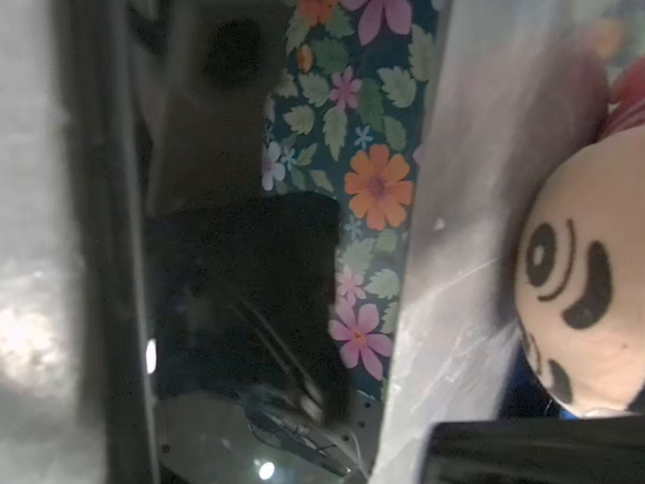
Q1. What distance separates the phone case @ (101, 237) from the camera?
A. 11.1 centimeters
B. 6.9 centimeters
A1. B. 6.9 centimeters

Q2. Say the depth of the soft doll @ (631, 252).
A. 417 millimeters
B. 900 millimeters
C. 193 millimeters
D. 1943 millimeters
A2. C. 193 millimeters

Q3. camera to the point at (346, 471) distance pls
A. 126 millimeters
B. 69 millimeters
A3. A. 126 millimeters

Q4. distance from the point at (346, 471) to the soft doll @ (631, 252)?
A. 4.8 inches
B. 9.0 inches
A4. A. 4.8 inches

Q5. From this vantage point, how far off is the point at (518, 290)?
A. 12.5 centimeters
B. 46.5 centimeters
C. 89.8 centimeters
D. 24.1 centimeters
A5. D. 24.1 centimeters

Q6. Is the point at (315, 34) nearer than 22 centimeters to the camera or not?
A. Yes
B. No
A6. A. Yes

